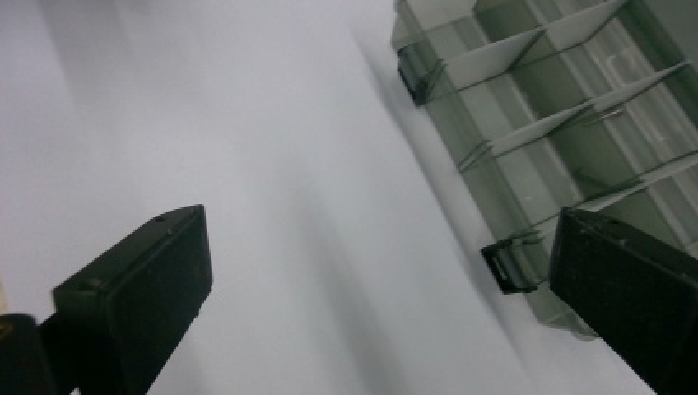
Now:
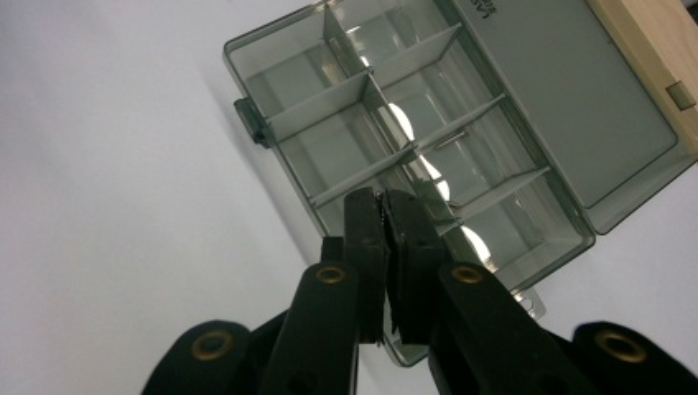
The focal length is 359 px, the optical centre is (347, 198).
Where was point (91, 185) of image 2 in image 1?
[238, 124]
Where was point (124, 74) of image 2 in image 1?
[279, 27]
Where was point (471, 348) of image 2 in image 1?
on the gripper
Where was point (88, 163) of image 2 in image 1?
[237, 104]
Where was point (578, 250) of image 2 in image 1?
out of view
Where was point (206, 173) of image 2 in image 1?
[352, 125]
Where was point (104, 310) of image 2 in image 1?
[239, 250]
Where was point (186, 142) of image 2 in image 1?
[334, 94]
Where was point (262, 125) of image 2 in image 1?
[432, 70]
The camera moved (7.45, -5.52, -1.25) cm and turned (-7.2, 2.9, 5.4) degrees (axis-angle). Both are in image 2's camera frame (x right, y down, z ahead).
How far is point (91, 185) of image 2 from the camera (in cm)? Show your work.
In image 1: (238, 124)
Lens distortion: small
Without the rotation = (238, 124) rotated by (7.2, -2.9, -5.4) degrees = (205, 86)
Shift in x = 205 - 91 = 114 px
Pixels from centre = 205 - 347 = -142 px
Depth = (focal length * move right - pixels from centre * move ahead) / shift = (359 * 7.45 - (-142) * (-1.25)) / 114 = (2674.55 - 177.5) / 114 = 2497.05 / 114 = 21.9 cm
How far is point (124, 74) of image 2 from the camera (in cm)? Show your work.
In image 1: (279, 27)
Lens distortion: small
Without the rotation = (279, 27) rotated by (7.2, -2.9, -5.4) degrees = (235, -26)
Shift in x = 235 - 124 = 111 px
Pixels from centre = 235 - 347 = -112 px
Depth = (focal length * move right - pixels from centre * move ahead) / shift = (359 * 7.45 - (-112) * (-1.25)) / 111 = (2674.55 - 140) / 111 = 2534.55 / 111 = 22.8 cm
